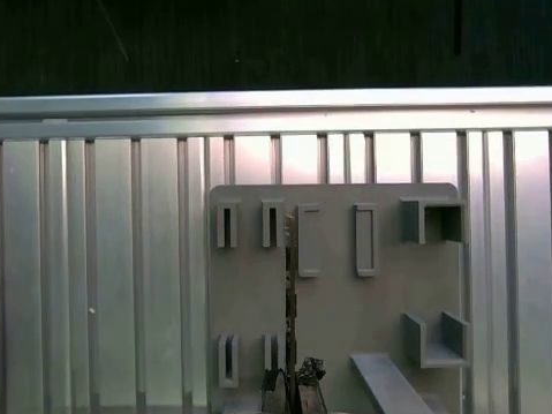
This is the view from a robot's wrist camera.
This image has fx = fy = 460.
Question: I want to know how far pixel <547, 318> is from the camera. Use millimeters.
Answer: 393 mm

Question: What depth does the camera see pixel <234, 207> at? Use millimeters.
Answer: 357 mm

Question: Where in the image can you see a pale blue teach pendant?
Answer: This image doesn't seem to have a pale blue teach pendant in it.

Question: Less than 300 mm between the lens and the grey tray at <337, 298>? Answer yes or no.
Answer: No

